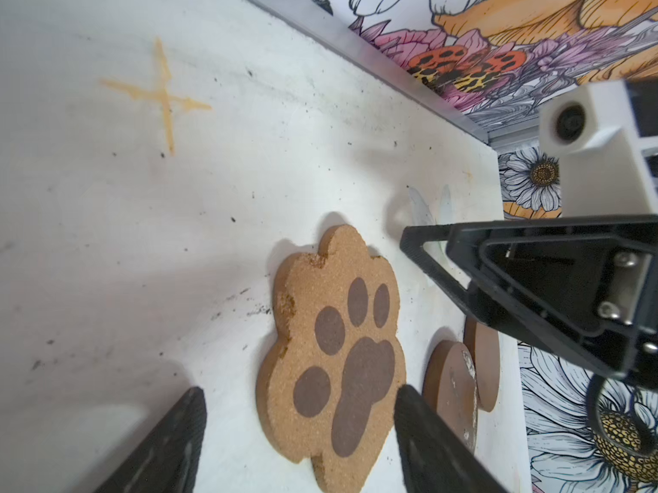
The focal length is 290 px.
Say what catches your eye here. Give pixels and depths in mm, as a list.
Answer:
- brown paw-shaped coaster (335, 357): 145 mm

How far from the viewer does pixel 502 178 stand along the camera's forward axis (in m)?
0.609

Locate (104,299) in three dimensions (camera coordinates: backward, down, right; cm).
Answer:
(-7.7, 1.4, -6.4)

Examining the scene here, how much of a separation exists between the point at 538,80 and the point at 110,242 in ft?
1.586

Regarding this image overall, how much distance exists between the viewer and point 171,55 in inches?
3.77

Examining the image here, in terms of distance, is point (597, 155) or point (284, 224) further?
point (597, 155)

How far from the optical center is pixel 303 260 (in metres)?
0.132

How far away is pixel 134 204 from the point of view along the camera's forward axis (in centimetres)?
8.4

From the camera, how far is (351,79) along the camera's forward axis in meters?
0.185

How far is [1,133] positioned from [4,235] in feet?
0.076

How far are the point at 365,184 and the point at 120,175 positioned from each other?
140mm

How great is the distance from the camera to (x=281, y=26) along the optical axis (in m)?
0.139

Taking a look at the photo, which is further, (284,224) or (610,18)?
(610,18)

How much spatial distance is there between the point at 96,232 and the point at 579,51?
1.477 ft

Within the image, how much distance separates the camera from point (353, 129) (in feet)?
0.602

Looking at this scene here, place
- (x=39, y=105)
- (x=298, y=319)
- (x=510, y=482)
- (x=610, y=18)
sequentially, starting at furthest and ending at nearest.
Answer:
1. (x=510, y=482)
2. (x=610, y=18)
3. (x=298, y=319)
4. (x=39, y=105)

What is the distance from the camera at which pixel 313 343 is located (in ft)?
0.437

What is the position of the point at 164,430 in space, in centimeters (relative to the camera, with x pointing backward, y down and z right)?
(-7.1, 4.4, -4.2)
